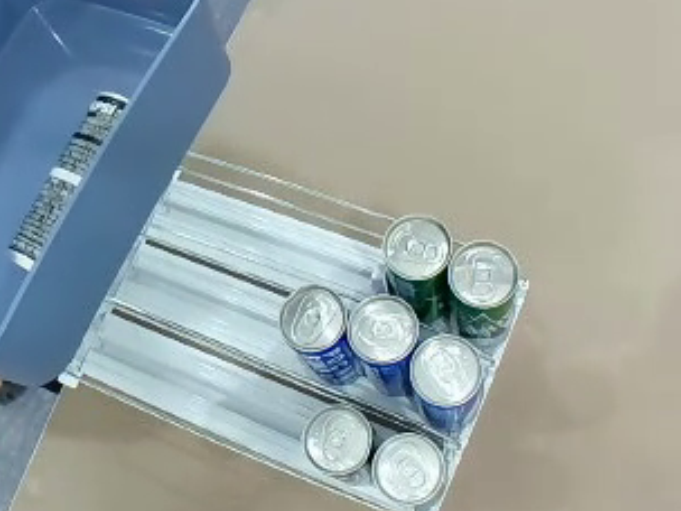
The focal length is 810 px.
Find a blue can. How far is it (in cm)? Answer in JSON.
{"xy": [449, 361], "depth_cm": 55.3}
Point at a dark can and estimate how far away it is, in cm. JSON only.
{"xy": [314, 312], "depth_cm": 58.7}
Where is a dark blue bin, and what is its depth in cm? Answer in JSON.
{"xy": [50, 14], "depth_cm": 60.4}
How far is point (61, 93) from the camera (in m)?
0.591
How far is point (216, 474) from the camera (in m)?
0.724
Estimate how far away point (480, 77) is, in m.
0.751
